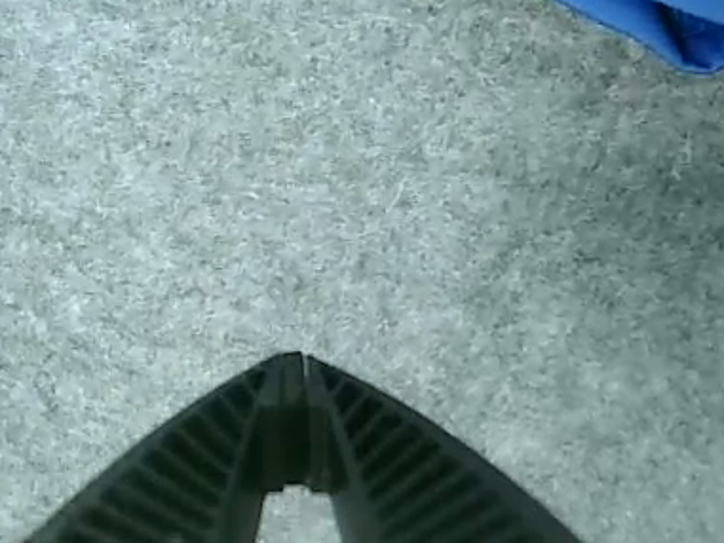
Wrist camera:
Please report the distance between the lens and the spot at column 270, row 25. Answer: 21.5 cm
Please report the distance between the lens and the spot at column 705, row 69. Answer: 18.7 cm
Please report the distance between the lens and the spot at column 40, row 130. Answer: 23.0 cm
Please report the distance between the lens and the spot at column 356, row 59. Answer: 21.2 cm
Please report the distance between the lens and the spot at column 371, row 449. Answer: 11.2 cm
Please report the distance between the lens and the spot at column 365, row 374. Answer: 22.3 cm
